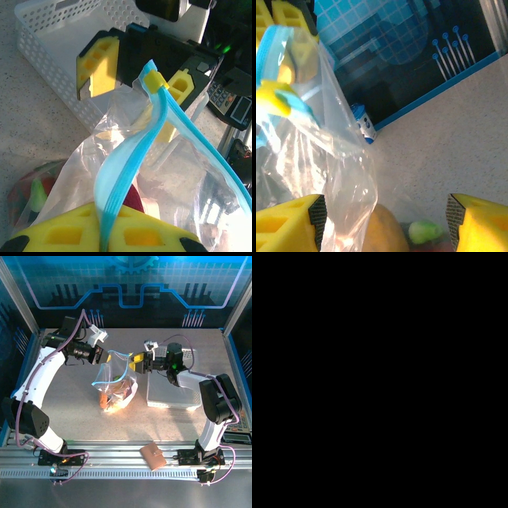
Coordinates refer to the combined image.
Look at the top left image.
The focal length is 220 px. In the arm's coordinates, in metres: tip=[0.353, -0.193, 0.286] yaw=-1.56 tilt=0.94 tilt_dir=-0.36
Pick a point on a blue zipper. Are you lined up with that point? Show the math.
Blue zipper: at (114, 190)
Where the gripper would land if lowered straight down: (27, 218)
Gap right in the image ≈ -0.011 m (measured parallel to the ground, though from here the point appears right of the landing spot)
Gap up in the image ≈ 0.006 m
Image right, in the arm's axes = (cos(yaw), sin(yaw)) = (cos(-1.56), sin(-1.56)) = (0.011, -1.000)
Image up, in the arm's axes = (-sin(yaw), cos(yaw)) = (1.000, 0.011)
Move = gap right × image right + gap up × image up = -0.011 × (0.011, -1.000) + 0.006 × (1.000, 0.011) = (0.006, 0.011) m
New position = tip + move = (0.353, -0.193) + (0.006, 0.011) = (0.359, -0.182) m
Distance to move = √(0.006² + 0.011²) = 0.013 m
Lined up (within 0.02 m)? 0.013 < 0.02, so yes
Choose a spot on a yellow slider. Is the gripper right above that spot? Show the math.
Yellow slider: at (156, 83)
Where the gripper would land if lowered straight down: (27, 218)
Gap right in the image ≈ 0.024 m
Gap up in the image ≈ 0.064 m
Image right, in the arm's axes = (cos(yaw), sin(yaw)) = (cos(-1.56), sin(-1.56)) = (0.011, -1.000)
Image up, in the arm's axes = (-sin(yaw), cos(yaw)) = (1.000, 0.011)
Move = gap right × image right + gap up × image up = 0.024 × (0.011, -1.000) + 0.064 × (1.000, 0.011) = (0.064, -0.023) m
New position = tip + move = (0.353, -0.193) + (0.064, -0.023) = (0.417, -0.216) m
Distance to move = √(0.064² + (-0.023)²) = 0.068 m
Lined up (within 0.02 m)? 0.068 ≥ 0.02, so no
